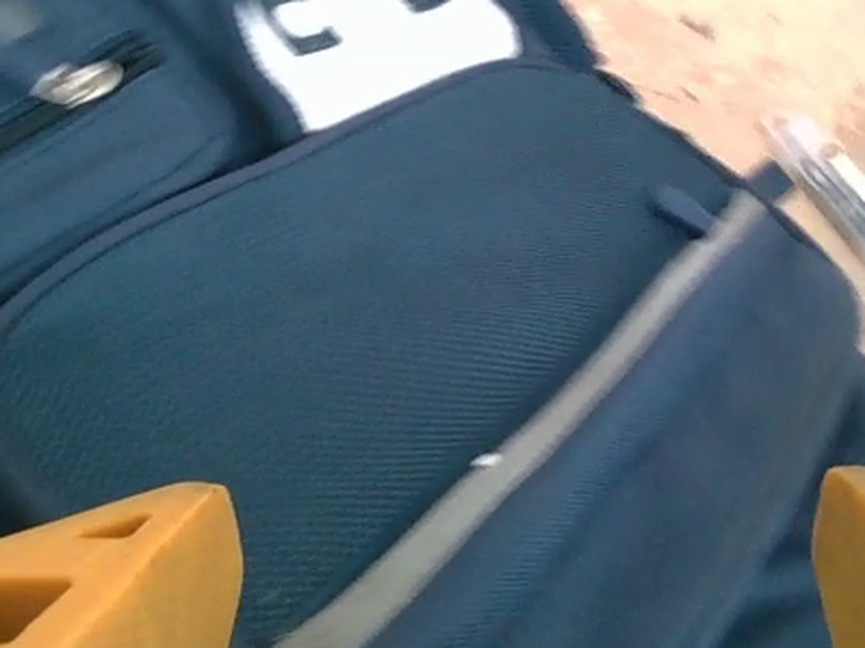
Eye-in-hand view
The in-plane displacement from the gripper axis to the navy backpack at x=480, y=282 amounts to 0.5 inches to the left and 1.8 inches down.
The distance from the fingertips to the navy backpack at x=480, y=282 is 5.2 inches.
